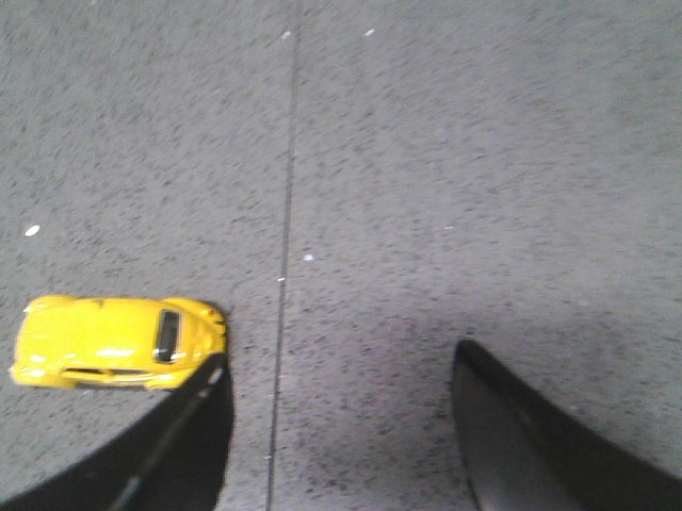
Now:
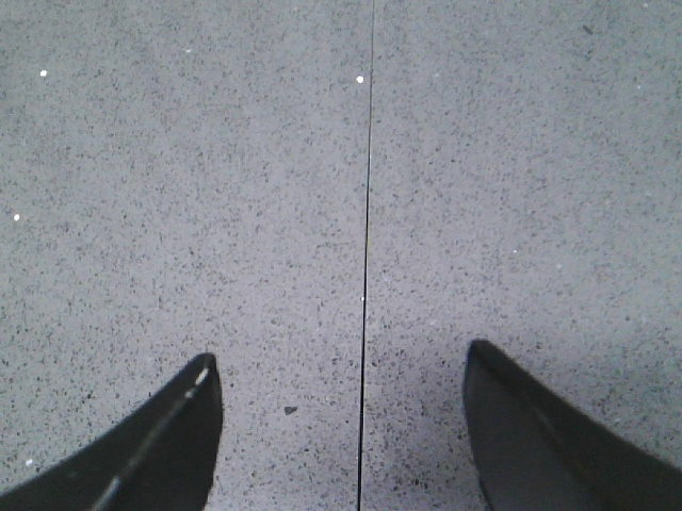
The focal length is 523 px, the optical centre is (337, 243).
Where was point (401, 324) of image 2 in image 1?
[322, 307]
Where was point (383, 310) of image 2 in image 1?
[303, 292]
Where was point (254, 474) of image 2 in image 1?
hidden
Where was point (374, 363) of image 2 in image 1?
[291, 351]
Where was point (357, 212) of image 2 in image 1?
[278, 182]
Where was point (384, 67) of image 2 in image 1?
[314, 22]
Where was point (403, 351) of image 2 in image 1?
[323, 338]
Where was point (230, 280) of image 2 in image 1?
[130, 259]
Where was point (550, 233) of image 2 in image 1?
[487, 208]
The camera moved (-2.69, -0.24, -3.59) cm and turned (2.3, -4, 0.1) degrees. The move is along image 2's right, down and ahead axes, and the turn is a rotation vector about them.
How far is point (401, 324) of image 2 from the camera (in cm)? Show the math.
In image 1: (322, 307)
Lens distortion: small
Without the rotation = (322, 307) rotated by (-2.3, 4, -0.1) degrees = (359, 328)
Shift in x = 359 - 401 = -42 px
Pixels from centre = 359 - 337 = 22 px
Depth = (focal length · move right - pixels from centre · move ahead) / shift = (523 · (-2.69) - 22 · (-3.59)) / (-42) = (-1406.87 - (-78.98)) / (-42) = -1327.89 / (-42) = 31.6 cm
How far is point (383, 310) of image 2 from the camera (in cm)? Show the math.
In image 1: (303, 292)
Lens distortion: small
Without the rotation = (303, 292) rotated by (-2.3, 4, -0.1) degrees = (340, 313)
Shift in x = 340 - 383 = -43 px
Pixels from centre = 340 - 337 = 3 px
Depth = (focal length · move right - pixels from centre · move ahead) / shift = (523 · (-2.69) - 3 · (-3.59)) / (-43) = (-1406.87 - (-10.77)) / (-43) = -1396.1 / (-43) = 32.5 cm
